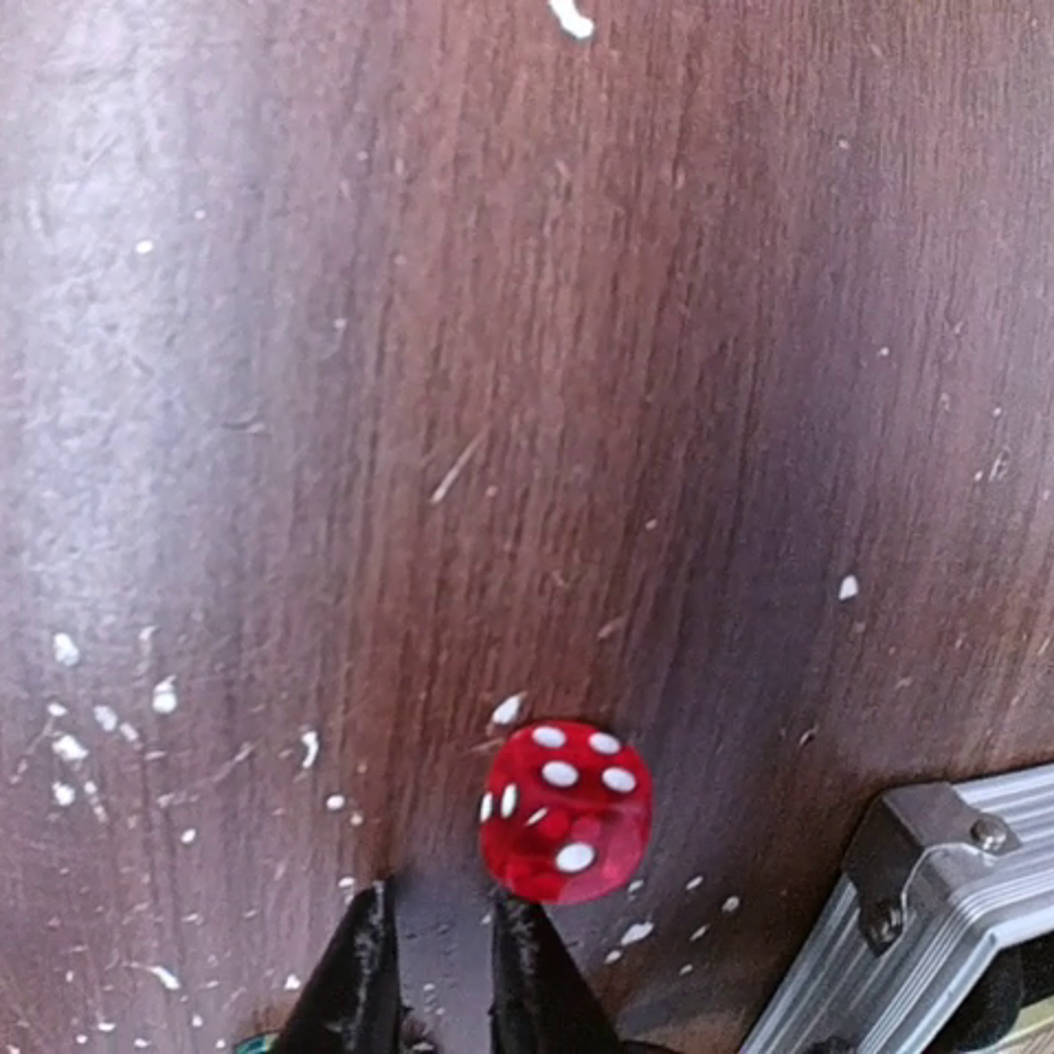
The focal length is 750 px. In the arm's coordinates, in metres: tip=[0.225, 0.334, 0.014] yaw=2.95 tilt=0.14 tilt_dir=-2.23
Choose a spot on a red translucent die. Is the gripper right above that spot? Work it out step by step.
Red translucent die: at (567, 802)
Where the gripper would land: (445, 903)
Gap right in the image ≈ 0.012 m
Gap up in the image ≈ 0.028 m
Image right, in the arm's axes = (cos(yaw), sin(yaw)) = (cos(2.95), sin(2.95)) = (-0.982, 0.190)
Image up, in the arm's axes = (-sin(yaw), cos(yaw)) = (-0.190, -0.982)
Move = gap right × image right + gap up × image up = 0.012 × (-0.982, 0.190) + 0.028 × (-0.190, -0.982) = (-0.017, -0.025) m
Target = tip + move = (0.225, 0.334) + (-0.017, -0.025) = (0.208, 0.309) m
Length of the move = √((-0.017)² + (-0.025)²) = 0.030 m
Lined up (within 0.02 m)? 0.030 ≥ 0.02, so no
